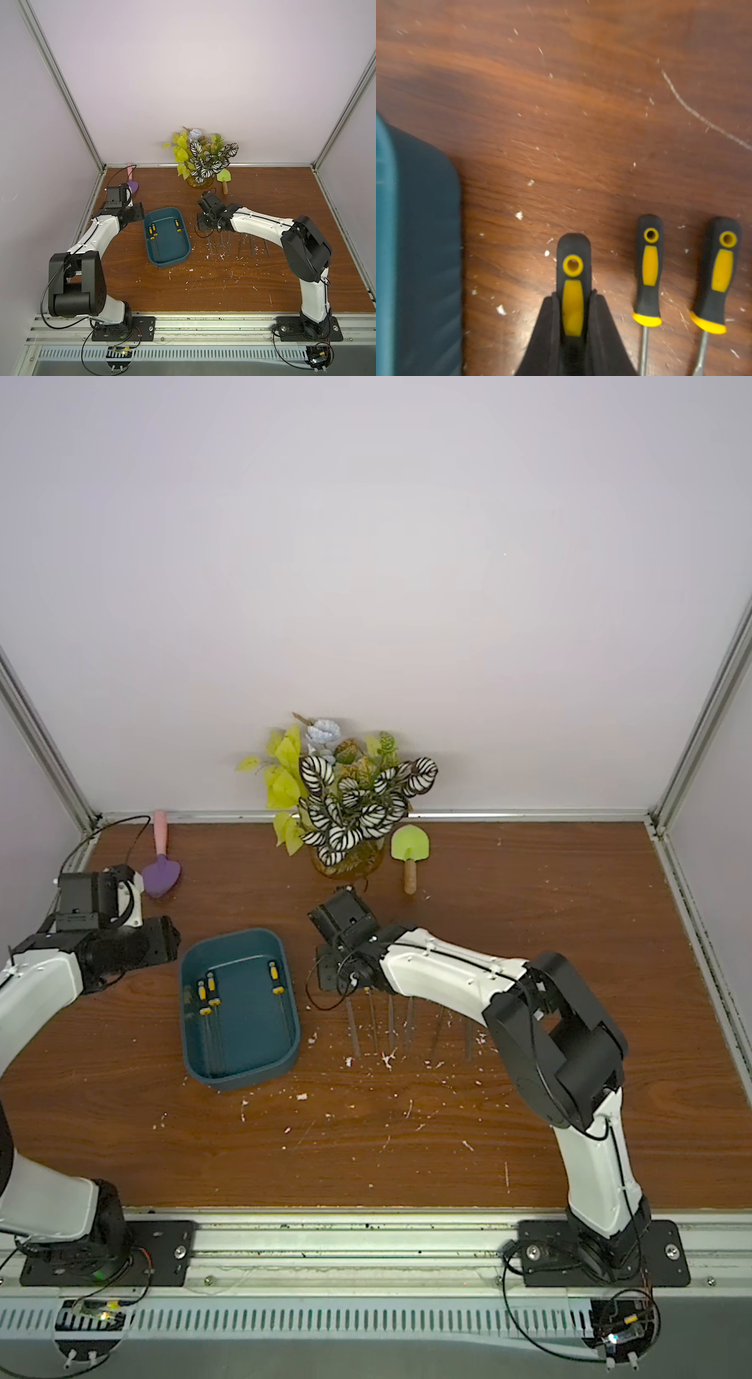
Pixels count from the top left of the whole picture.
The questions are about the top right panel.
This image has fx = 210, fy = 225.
Query: How much greater is the camera distance to the spot at pixel (x=644, y=57) than to the held file at (x=573, y=287)?
Result: Approximately 7.8 centimeters.
Query: How much greater is the camera distance to the spot at pixel (x=580, y=42) than to the spot at pixel (x=434, y=167)?
Result: Approximately 3.3 centimeters.
Query: How much greater is the camera distance to the spot at pixel (x=507, y=58) than to the spot at pixel (x=544, y=275)?
Result: Approximately 2.7 centimeters.
Query: How much greater is the camera distance to the spot at pixel (x=471, y=357) than to the spot at pixel (x=665, y=334)?
Result: Approximately 2.2 centimeters.
Query: Measure the spot at pixel (x=544, y=275) to the spot at pixel (x=471, y=357), straight line.
Result: Approximately 8.2 centimeters.
